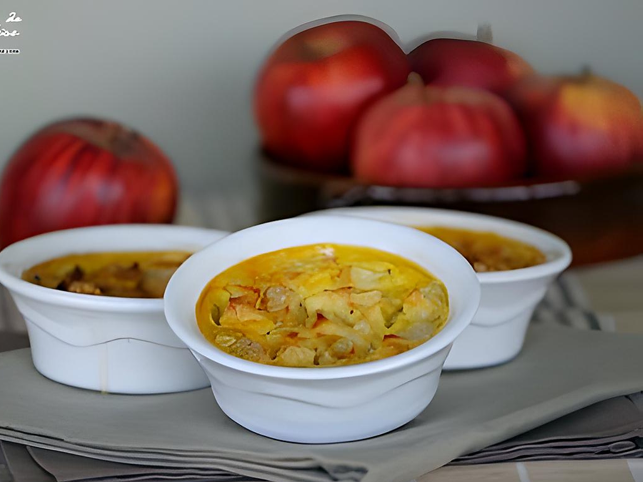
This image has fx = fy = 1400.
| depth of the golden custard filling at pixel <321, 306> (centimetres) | 52.7 |
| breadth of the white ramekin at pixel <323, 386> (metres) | 0.100 |
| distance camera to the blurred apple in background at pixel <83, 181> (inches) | 27.6 |
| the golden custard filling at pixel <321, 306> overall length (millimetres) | 95 |
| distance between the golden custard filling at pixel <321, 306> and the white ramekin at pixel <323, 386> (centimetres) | 5.5 |
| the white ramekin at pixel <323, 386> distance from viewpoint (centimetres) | 47.8 |
